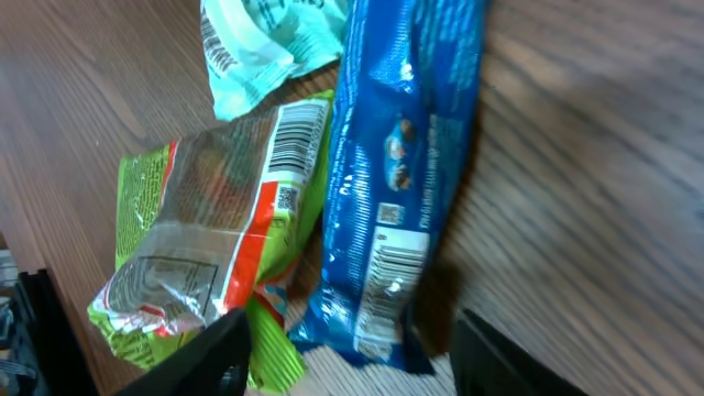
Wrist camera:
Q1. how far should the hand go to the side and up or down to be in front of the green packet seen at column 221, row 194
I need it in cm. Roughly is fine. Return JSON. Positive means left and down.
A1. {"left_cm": 5, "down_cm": -1}

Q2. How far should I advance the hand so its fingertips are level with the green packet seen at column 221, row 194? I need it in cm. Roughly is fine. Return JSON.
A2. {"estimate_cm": 6}

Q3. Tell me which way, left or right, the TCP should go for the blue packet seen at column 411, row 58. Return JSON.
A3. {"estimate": "right"}

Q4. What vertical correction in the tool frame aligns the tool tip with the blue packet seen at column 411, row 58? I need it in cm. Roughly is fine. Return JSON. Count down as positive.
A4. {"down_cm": -6}

